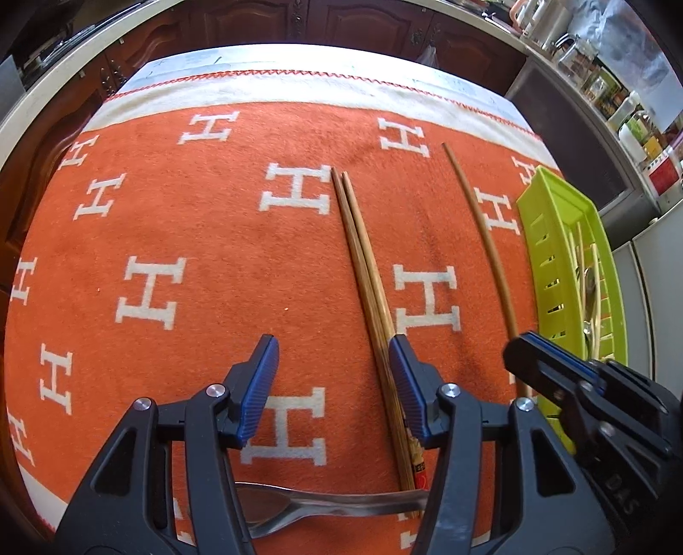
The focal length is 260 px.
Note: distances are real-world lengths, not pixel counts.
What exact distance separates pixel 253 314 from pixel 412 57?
902 mm

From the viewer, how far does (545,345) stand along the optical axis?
95 mm

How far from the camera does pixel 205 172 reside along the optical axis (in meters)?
0.17

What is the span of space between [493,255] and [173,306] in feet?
0.74

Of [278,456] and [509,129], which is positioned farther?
[509,129]

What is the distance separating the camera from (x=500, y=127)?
26.8cm

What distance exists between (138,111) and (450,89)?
40.8 centimetres

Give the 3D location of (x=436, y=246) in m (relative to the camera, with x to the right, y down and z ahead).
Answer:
(0.070, -0.016, 0.172)

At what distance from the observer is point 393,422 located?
0.12 metres

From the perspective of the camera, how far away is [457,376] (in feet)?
0.46

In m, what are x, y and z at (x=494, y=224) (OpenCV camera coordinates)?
(0.135, -0.037, 0.191)

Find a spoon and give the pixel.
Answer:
(325, 506)

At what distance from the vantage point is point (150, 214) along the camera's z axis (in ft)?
0.49

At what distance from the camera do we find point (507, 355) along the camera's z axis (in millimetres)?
104

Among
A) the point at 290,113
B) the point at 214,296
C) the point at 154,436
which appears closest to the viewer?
the point at 154,436

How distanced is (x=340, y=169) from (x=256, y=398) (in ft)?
0.53

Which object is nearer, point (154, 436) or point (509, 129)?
point (154, 436)

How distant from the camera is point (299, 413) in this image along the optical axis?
121 mm
